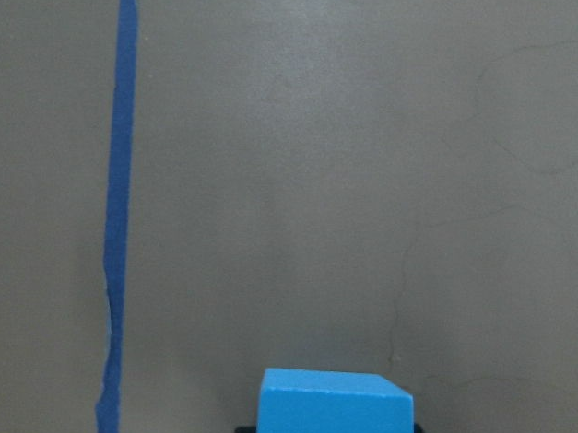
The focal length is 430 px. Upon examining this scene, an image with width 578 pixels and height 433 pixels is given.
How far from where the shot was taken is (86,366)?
0.587ft

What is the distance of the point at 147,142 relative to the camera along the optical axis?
20.1 cm

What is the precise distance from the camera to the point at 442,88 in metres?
0.215

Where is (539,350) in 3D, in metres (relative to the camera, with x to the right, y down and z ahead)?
(0.112, 0.060, 0.189)

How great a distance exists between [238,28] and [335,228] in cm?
11.3

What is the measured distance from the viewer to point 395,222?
0.198m

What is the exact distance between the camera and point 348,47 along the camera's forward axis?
0.217 metres

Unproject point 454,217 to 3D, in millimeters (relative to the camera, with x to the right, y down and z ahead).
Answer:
(78, 1, 200)

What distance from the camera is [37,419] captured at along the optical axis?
174 millimetres

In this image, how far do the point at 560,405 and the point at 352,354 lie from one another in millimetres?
94

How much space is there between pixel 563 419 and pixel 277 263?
5.59 inches

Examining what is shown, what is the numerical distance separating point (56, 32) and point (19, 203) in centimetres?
8.7

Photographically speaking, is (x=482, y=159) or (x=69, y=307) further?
(x=482, y=159)

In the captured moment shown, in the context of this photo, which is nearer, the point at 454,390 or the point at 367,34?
the point at 454,390

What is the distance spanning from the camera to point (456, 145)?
20.9 cm

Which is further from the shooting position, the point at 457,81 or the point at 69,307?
the point at 457,81

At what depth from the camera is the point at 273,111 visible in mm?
207

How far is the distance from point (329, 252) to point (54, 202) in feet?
0.415

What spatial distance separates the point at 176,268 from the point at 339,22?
0.487ft

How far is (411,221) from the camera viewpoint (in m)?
0.199

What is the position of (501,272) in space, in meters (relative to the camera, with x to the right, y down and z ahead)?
(0.098, 0.026, 0.196)
